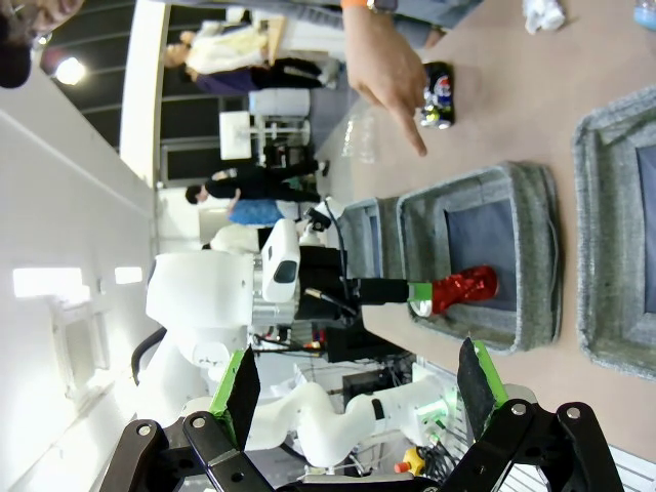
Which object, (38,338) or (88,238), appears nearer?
(38,338)

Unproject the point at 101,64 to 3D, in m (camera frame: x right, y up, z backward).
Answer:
(-3.751, 3.196, -4.938)

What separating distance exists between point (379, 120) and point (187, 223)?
541.8 cm

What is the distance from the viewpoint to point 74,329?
2.39 metres

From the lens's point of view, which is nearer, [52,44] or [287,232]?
[287,232]

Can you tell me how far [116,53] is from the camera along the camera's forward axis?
5.00m

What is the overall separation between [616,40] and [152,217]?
6.06m

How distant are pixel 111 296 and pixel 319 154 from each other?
2925 millimetres

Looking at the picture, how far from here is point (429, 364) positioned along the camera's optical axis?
39.58 inches

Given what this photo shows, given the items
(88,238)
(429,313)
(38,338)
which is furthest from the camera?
(88,238)

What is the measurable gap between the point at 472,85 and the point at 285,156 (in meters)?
4.67

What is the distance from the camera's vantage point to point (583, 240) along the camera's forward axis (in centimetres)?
28.2

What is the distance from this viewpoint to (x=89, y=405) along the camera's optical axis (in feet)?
7.75

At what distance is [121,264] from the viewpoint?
3.84 meters

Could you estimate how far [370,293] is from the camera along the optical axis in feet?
1.43

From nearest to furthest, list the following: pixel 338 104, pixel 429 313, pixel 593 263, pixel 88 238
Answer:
pixel 593 263 < pixel 429 313 < pixel 88 238 < pixel 338 104

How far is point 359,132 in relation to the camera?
1.01 metres

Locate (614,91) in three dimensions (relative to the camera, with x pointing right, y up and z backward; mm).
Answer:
(296, 167, -275)

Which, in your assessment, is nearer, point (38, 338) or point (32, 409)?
point (32, 409)

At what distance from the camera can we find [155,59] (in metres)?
5.21

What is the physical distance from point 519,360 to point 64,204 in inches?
121.96

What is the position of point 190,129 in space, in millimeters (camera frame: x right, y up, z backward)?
(-2226, 2052, -5690)

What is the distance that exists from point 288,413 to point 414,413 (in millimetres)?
321
